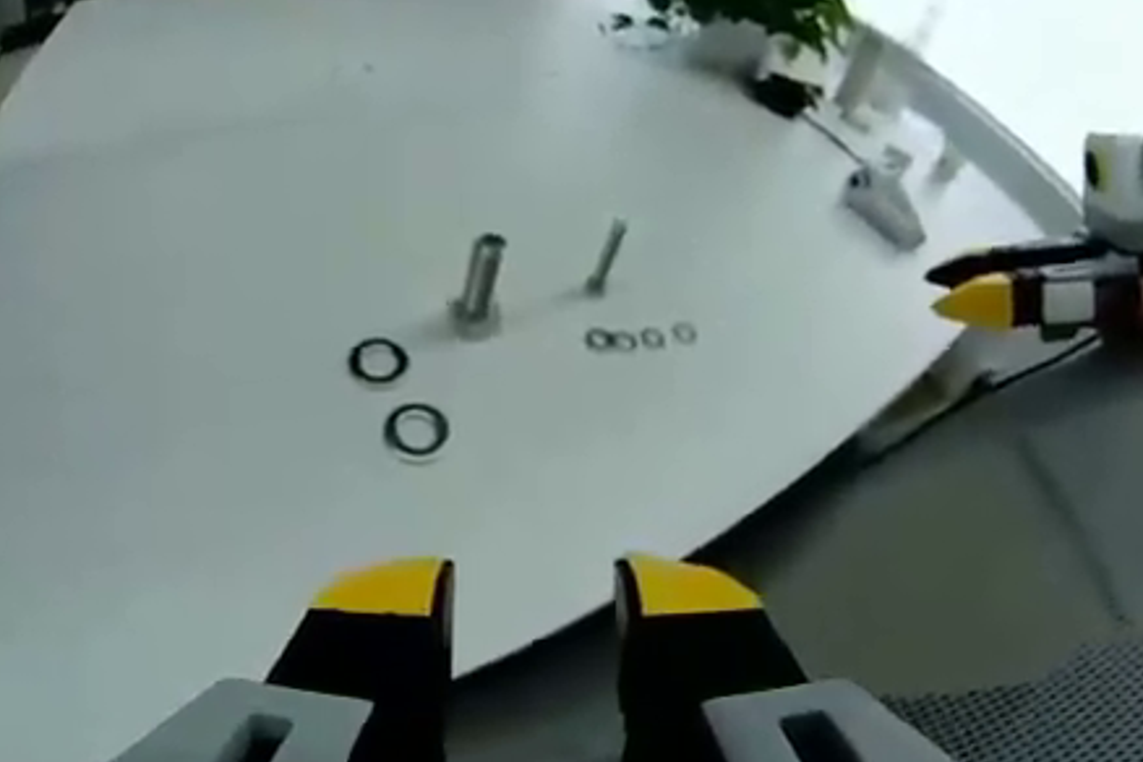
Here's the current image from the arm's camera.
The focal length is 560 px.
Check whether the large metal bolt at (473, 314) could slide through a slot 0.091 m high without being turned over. Yes.
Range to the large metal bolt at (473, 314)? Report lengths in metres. 0.339 m.
